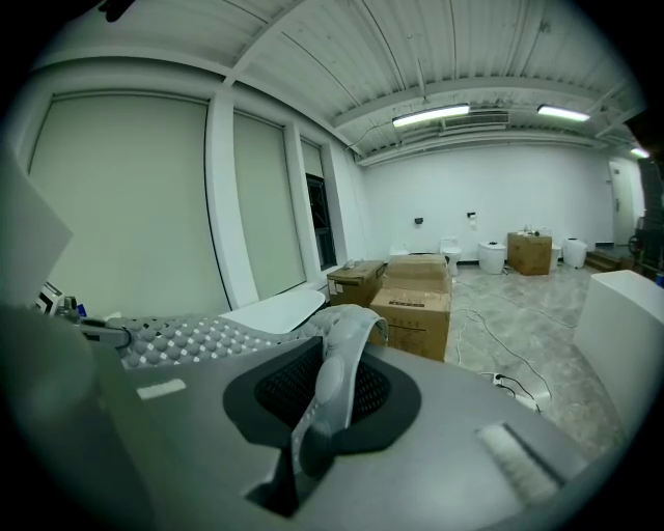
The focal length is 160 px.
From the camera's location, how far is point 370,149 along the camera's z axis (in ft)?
9.785

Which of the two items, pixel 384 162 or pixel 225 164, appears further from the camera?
pixel 384 162

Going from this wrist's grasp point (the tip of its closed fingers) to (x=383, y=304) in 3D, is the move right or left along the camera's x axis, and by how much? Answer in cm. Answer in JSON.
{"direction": "right", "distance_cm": 39.3}

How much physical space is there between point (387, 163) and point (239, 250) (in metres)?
3.307

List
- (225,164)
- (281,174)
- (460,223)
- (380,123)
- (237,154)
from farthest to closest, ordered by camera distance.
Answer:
(460,223) → (380,123) → (281,174) → (237,154) → (225,164)

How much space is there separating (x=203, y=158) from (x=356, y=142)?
100.93 inches

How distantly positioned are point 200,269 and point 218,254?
0.601ft

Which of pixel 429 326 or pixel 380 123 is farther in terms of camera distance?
pixel 380 123

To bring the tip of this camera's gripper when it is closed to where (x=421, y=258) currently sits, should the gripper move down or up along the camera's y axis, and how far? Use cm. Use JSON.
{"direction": "up", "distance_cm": 7.8}

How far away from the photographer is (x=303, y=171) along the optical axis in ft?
5.667

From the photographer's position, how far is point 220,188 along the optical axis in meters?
1.007

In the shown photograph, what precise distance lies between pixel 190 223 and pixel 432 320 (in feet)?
6.062

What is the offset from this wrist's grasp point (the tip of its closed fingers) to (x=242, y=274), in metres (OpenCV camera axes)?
(-0.694, 0.051, 1.066)

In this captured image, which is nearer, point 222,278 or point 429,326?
point 429,326

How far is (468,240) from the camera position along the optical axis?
2.405 m

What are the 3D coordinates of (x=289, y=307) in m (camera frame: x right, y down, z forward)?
(-0.362, 0.429, 1.404)

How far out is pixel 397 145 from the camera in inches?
96.81

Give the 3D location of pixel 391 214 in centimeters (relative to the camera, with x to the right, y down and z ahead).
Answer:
(133.7, -101.1, 313.3)

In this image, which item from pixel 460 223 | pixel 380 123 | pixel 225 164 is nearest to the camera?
pixel 225 164

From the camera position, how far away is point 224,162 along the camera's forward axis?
1.005 meters

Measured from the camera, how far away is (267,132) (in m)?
1.467

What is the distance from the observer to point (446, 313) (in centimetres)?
78.6

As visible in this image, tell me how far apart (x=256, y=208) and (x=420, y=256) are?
165.8 centimetres

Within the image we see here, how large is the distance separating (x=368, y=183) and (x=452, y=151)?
6.077ft

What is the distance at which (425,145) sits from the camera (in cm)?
218.5

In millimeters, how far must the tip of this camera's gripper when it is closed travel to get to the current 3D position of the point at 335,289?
1602

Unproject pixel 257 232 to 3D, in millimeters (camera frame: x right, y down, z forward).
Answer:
(-698, -282, 1451)
